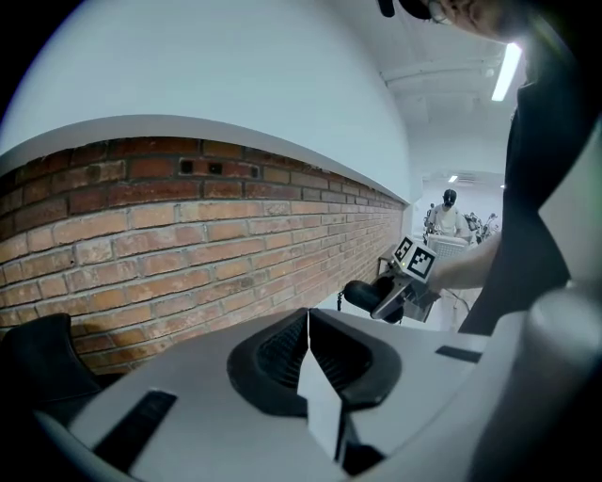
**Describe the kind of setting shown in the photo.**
An indoor room or workspace

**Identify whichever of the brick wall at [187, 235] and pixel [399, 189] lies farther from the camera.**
pixel [399, 189]

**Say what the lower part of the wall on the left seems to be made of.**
It seems to be made of bricks with mortar between them.

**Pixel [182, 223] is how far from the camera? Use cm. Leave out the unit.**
29.5

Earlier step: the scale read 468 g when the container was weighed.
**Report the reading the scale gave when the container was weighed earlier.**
The scale read 468 g.

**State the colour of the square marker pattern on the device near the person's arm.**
The square marker pattern is black and white.

